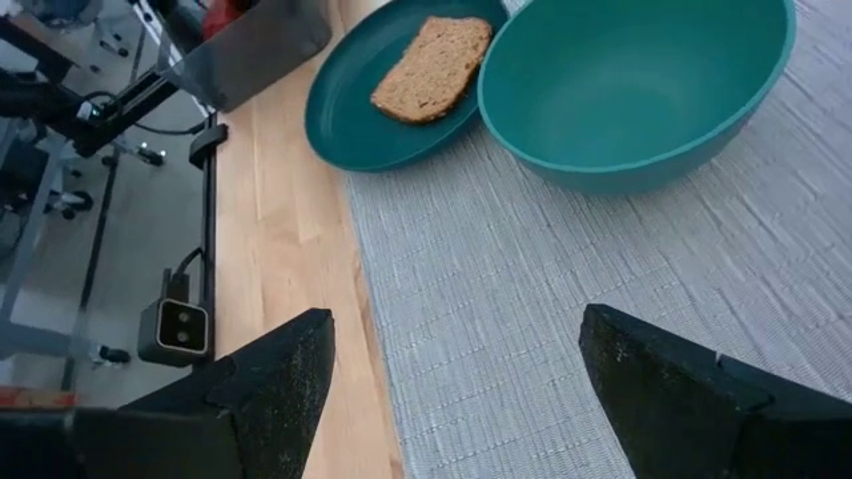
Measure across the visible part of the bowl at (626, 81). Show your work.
True span ≈ 13.7 cm
Edges: (478, 97), (764, 97)
Apparent span = 764 - 478 = 286 px
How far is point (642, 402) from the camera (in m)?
0.084
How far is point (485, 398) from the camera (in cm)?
25.4
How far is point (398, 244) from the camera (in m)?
0.329
